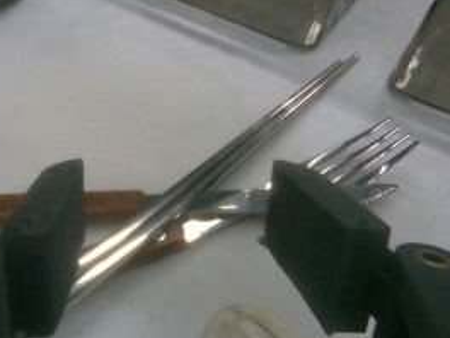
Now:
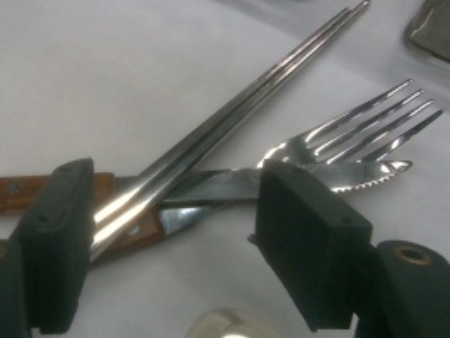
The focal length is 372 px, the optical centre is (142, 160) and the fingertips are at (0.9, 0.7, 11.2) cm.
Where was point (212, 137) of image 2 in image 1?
[225, 162]
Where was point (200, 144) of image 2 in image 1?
[216, 168]
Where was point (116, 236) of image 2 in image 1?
[145, 242]
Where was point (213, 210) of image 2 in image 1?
[229, 222]
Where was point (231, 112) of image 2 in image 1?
[242, 143]
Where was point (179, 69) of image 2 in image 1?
[198, 108]
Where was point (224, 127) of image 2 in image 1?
[236, 155]
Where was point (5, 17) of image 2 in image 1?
[50, 65]
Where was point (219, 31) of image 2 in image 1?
[231, 78]
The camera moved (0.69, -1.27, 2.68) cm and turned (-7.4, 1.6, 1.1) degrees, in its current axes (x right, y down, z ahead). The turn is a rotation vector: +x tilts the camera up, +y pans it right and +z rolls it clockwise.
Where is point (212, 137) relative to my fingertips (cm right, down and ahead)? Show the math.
Same point in image 1: (225, 162)
Lens distortion: small
Corrected for the turn = (225, 162) rotated by (7.4, -1.6, -1.1) degrees = (214, 112)
Parallax in y = 112 − 137 = -25 px
Pixels from centre = 112 − 160 = -48 px
Depth = (focal length × move down − pixels from centre × move ahead) ÷ parallax = (372 × (-1.27) − (-48) × 2.68) ÷ (-25) = (-472.44 − (-128.64)) ÷ (-25) = -343.8 ÷ (-25) = 13.8 cm
Right of the camera = (x − centre x) × depth ÷ focal length = (212 − 142) × 13.8 ÷ 372 = 2.6 cm
Down from the camera = (y − centre y) × depth ÷ focal length = (137 − 160) × 13.8 ÷ 372 = -0.9 cm
From the fingertips = (right, down, depth) − fingertips = (2.6, -0.9, 13.8) − (0.9, 0.7, 11.2) = (1.7, -1.6, 2.6) cm
Would closing now pinch that exact spot? no
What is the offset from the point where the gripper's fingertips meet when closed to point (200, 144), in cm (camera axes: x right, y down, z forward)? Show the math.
Same point in image 1: (216, 168)
Lens distortion: small
Corrected for the turn = (216, 168) rotated by (7.4, -1.6, -1.1) degrees = (205, 119)
Parallax in y = 119 − 144 = -25 px
Pixels from centre = 119 − 160 = -41 px
Depth = (focal length × move down − pixels from centre × move ahead) ÷ parallax = (372 × (-1.27) − (-41) × 2.68) ÷ (-25) = (-472.44 − (-109.88)) ÷ (-25) = -362.56 ÷ (-25) = 14.5 cm
Right of the camera = (x − centre x) × depth ÷ focal length = (200 − 142) × 14.5 ÷ 372 = 2.3 cm
Down from the camera = (y − centre y) × depth ÷ focal length = (144 − 160) × 14.5 ÷ 372 = -0.6 cm
From the fingertips = (right, down, depth) − fingertips = (2.3, -0.6, 14.5) − (0.9, 0.7, 11.2) = (1.4, -1.3, 3.3) cm
Would closing now pinch that exact spot? no
